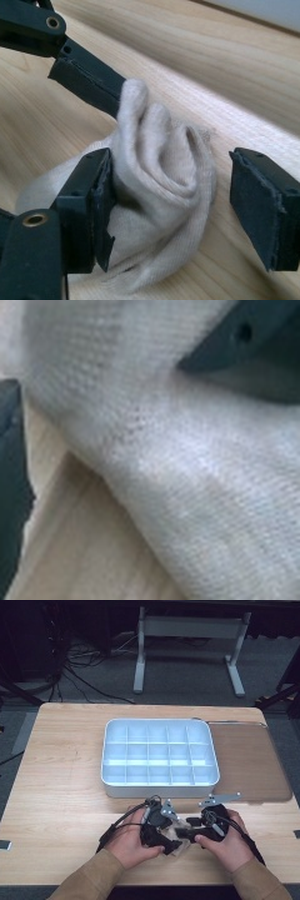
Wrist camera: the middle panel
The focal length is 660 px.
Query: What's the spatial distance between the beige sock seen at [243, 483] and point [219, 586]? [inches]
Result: 0.6 inches.
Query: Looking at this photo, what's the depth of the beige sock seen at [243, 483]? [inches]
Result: 3.6 inches.
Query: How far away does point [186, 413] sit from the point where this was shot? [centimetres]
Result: 9.3 centimetres.
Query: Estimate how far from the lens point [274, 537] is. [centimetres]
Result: 9.2 centimetres.
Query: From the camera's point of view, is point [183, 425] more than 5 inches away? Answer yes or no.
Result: No.
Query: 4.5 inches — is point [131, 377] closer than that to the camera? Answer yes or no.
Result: Yes.
